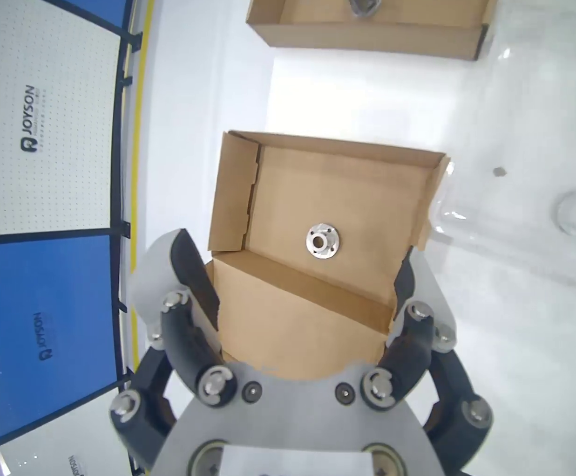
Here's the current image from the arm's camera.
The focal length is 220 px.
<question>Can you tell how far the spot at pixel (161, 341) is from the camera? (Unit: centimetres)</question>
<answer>8 cm.</answer>
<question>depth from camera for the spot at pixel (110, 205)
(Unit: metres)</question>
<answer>Looks like 1.15 m.</answer>
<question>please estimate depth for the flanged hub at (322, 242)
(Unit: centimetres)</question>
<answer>34 cm.</answer>
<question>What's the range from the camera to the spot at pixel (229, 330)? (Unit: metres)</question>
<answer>Around 0.39 m.</answer>
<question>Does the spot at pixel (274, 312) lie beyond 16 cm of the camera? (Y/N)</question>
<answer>Y</answer>
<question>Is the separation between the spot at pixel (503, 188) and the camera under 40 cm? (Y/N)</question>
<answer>Y</answer>
